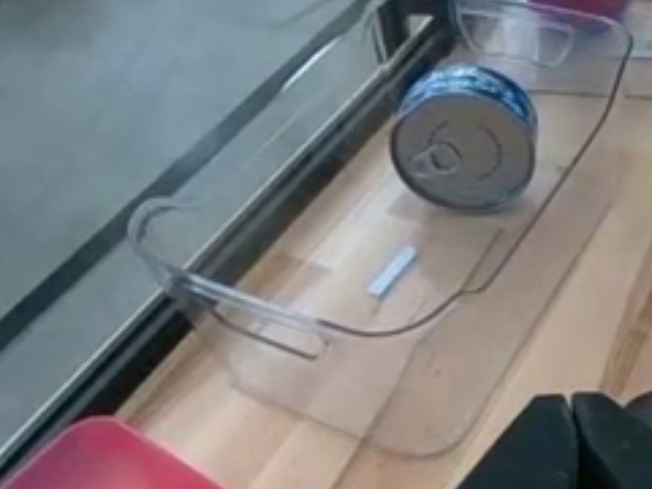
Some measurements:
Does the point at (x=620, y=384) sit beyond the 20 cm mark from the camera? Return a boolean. True
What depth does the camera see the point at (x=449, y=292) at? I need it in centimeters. 50.0 cm.
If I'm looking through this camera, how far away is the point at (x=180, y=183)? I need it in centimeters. 210.3 cm.
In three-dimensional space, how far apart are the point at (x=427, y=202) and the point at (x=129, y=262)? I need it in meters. 1.456 m.
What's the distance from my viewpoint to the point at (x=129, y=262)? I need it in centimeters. 193.8 cm.
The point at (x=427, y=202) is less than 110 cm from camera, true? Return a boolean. True
